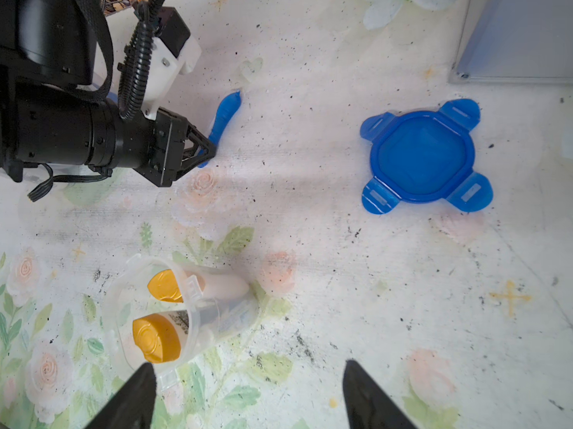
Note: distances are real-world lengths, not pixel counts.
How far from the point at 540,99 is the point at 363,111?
0.469ft

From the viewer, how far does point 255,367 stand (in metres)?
0.28

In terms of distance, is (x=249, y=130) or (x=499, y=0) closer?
(x=499, y=0)

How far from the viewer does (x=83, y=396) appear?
0.32 meters

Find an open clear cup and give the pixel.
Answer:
(179, 311)

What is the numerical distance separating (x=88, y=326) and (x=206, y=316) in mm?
300

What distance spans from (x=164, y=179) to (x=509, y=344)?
1.087ft

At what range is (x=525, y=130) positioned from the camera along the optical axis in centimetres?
27.0

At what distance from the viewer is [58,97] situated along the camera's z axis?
0.594 ft

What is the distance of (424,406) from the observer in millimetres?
243

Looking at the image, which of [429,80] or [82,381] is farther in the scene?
[82,381]

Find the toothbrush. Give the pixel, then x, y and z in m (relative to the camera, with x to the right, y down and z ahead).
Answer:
(225,113), at (-0.085, -0.128, 0.352)

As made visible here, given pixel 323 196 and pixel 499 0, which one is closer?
pixel 499 0

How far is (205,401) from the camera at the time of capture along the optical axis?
0.932 feet

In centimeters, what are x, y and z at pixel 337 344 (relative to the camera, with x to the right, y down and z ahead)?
(4.8, 12.1, 26.7)

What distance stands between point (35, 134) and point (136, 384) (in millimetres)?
200

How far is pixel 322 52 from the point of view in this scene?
33.6cm

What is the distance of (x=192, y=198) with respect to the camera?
34.2cm

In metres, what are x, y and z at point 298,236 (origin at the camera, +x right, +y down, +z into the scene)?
(0.011, 0.023, 0.298)
